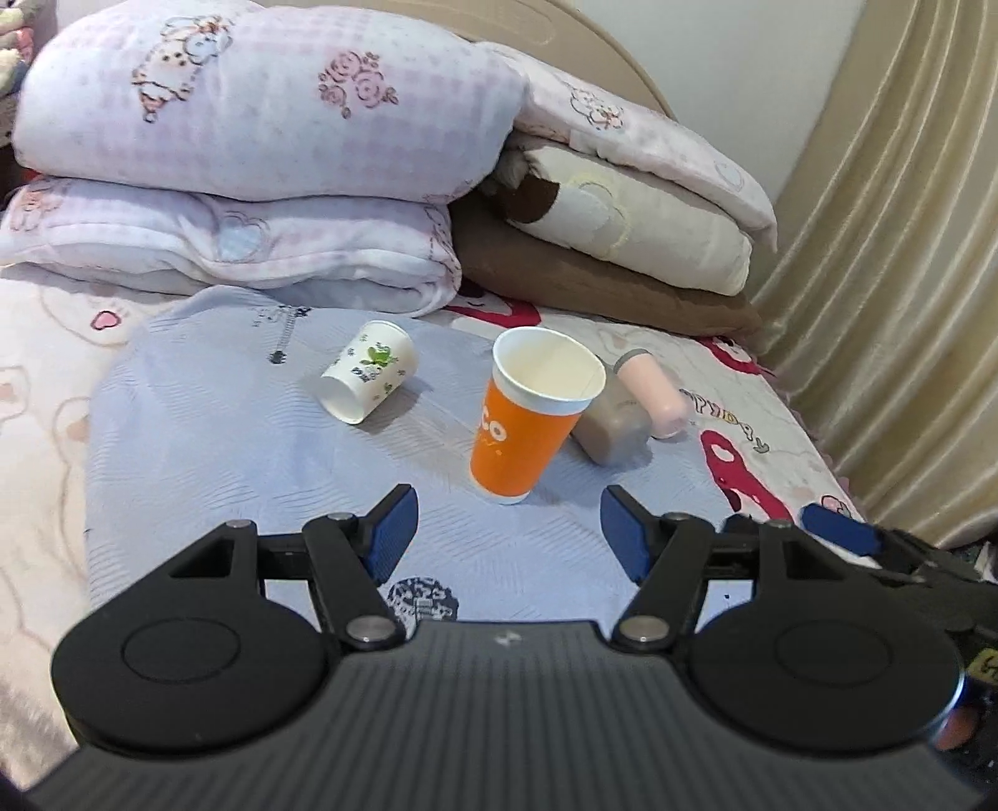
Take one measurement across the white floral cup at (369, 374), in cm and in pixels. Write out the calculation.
Actual size: about 6.6 cm
Endpoints: (343, 348), (390, 395)
Size in the image = sqrt((390 - 343)^2 + (395 - 348)^2) = 66 px
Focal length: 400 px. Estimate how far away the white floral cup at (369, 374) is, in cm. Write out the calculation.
Distance = focal length * actual size / size in the image = 400 * 6.6 / 66 = 40.0 cm
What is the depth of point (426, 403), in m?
0.421
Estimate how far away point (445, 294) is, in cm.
55.4
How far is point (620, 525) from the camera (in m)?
0.111
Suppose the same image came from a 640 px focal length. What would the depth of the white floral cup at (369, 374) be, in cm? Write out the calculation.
Distance = focal length * actual size / size in the image = 640 * 6.6 / 66 = 64.0 cm
